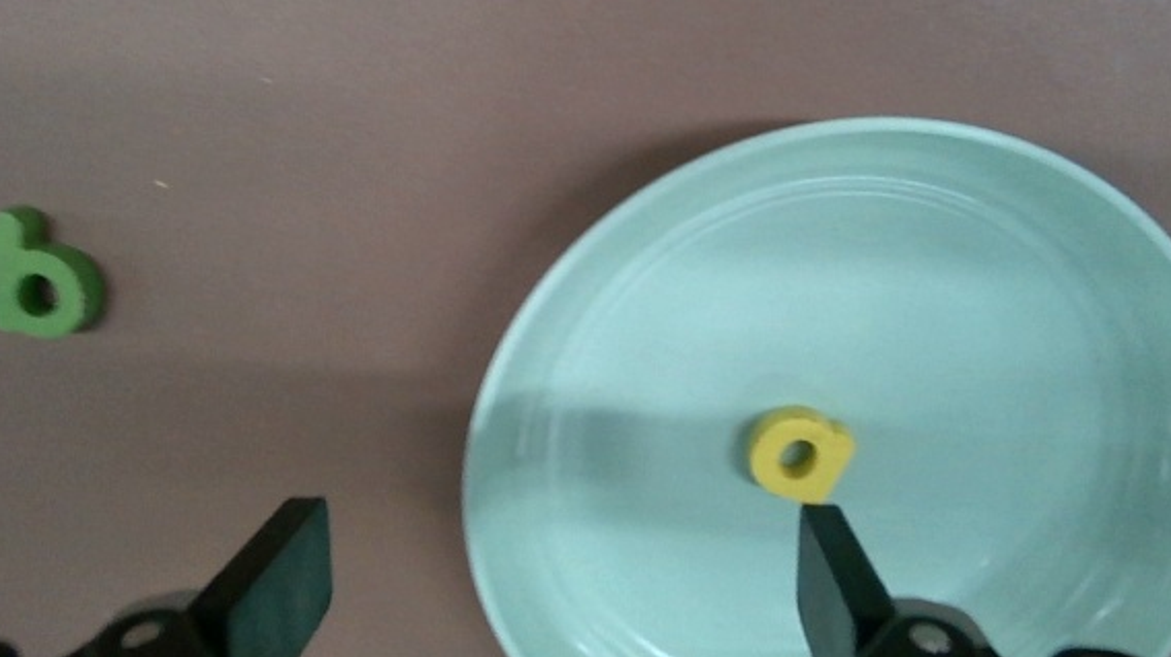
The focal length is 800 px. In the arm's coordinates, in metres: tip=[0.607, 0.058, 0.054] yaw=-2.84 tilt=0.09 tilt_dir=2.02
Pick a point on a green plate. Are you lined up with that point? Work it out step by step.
Green plate: pixel (937, 285)
Spot straight below the gripper: (578, 417)
Gap right in the image ≈ 0.095 m
Gap up in the image ≈ 0.034 m
Image right, in the arm's axes = (cos(yaw), sin(yaw)) = (cos(-2.84), sin(-2.84)) = (-0.955, -0.297)
Image up, in the arm's axes = (-sin(yaw), cos(yaw)) = (0.297, -0.955)
Move = gap right * image right + gap up * image up = 0.095 * (-0.955, -0.297) + 0.034 * (0.297, -0.955) = (-0.081, -0.061) m
New position = tip + move = (0.607, 0.058) + (-0.081, -0.061) = (0.526, -0.003) m
Length of the move = sqrt((-0.081)^2 + (-0.061)^2) = 0.101 m
Lined up (within 0.02 m)? 0.101 >= 0.02, so no
